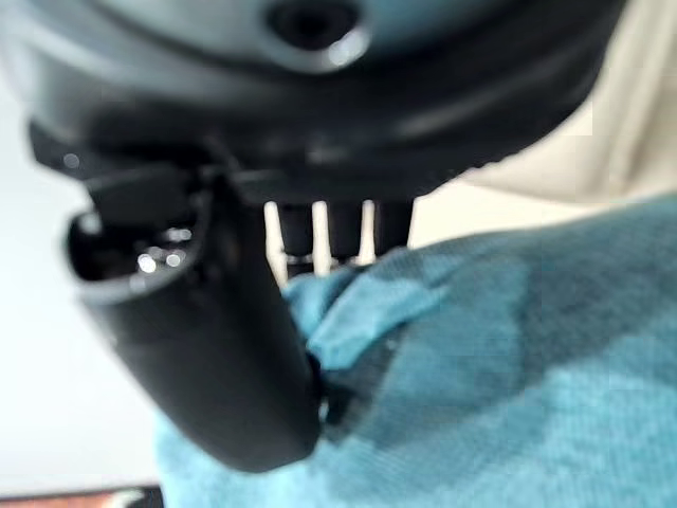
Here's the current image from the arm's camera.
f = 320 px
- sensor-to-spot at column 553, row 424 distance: 7.1 cm
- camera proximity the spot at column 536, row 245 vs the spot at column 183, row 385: the spot at column 183, row 385
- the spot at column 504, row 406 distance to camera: 7.8 cm
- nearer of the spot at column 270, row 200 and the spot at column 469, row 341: the spot at column 270, row 200
